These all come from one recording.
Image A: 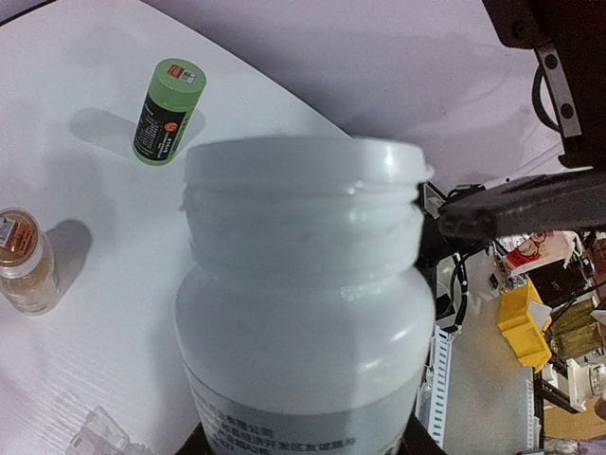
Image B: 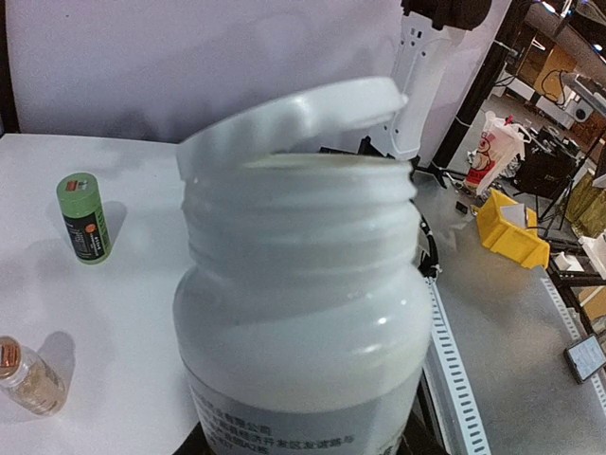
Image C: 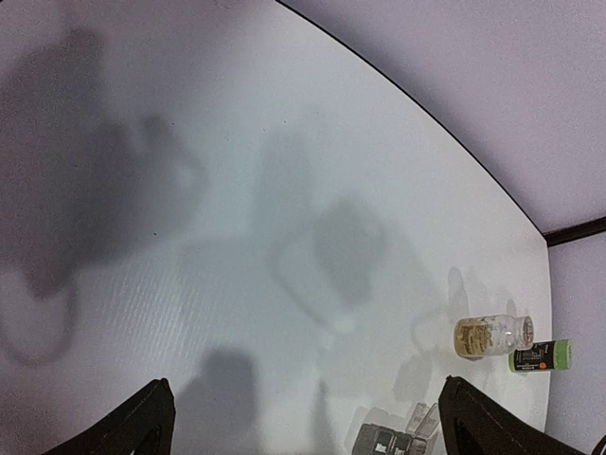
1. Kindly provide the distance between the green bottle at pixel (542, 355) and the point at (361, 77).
Best guess: 498 millimeters.
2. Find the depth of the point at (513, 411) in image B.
The camera is 330 millimeters from the point at (513, 411) in image B.
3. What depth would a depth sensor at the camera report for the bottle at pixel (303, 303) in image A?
Maybe 46 millimeters.
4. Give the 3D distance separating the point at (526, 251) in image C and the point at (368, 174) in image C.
Roughly 486 millimeters.
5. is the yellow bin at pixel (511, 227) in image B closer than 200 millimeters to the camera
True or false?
false
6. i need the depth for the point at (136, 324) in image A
Close to 241 millimeters.
